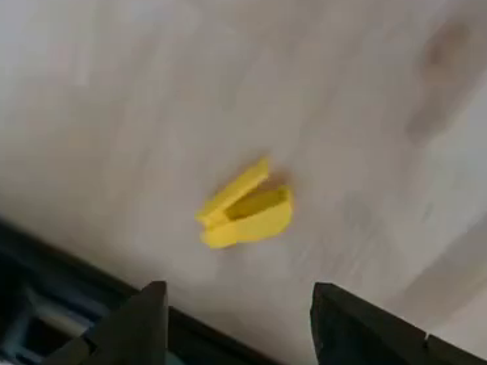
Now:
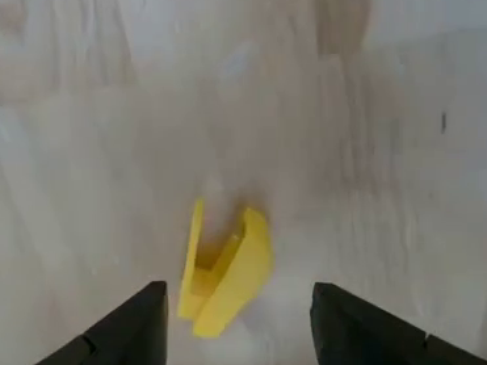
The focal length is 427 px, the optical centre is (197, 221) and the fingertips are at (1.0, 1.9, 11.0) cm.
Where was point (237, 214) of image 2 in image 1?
[278, 182]
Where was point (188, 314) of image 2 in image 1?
[209, 221]
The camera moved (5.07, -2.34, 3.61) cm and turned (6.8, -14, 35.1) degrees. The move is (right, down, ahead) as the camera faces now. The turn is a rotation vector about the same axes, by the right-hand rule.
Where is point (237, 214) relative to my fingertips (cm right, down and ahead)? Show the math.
Match in image 1: (278, 182)
Lens distortion: small
Without the rotation = (278, 182) rotated by (-6.8, 14, -35.1) degrees = (360, 155)
Shift in x = 360 - 237 = 123 px
Pixels from centre = 360 - 197 = 163 px
Depth = (focal length * move right - pixels from centre * move ahead) / shift = (427 * 5.07 - 163 * 3.61) / 123 = (2164.89 - 588.43) / 123 = 1576.46 / 123 = 12.8 cm
Right of the camera = (x - centre x) * depth / focal length = (237 - 197) * 12.8 / 427 = 1.2 cm
Down from the camera = (y - centre y) * depth / focal length = (214 - 221) * 12.8 / 427 = -0.2 cm
Offset = (right, down, depth) - fingertips = (1.2, -0.2, 12.8) - (1.0, 1.9, 11.0) = (0.2, -2.1, 1.8) cm
Would the fingertips close on that exact spot? no
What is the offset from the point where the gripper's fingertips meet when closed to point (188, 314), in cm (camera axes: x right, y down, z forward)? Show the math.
Match in image 1: (209, 221)
Lens distortion: small
Without the rotation = (209, 221) rotated by (-6.8, 14, -35.1) degrees = (323, 231)
Shift in x = 323 - 188 = 135 px
Pixels from centre = 323 - 197 = 126 px
Depth = (focal length * move right - pixels from centre * move ahead) / shift = (427 * 5.07 - 126 * 3.61) / 135 = (2164.89 - 454.86) / 135 = 1710.03 / 135 = 12.7 cm
Right of the camera = (x - centre x) * depth / focal length = (188 - 197) * 12.7 / 427 = -0.3 cm
Down from the camera = (y - centre y) * depth / focal length = (314 - 221) * 12.7 / 427 = 2.8 cm
Offset = (right, down, depth) - fingertips = (-0.3, 2.8, 12.7) - (1.0, 1.9, 11.0) = (-1.3, 0.9, 1.7) cm
Would the fingertips close on that exact spot? maybe
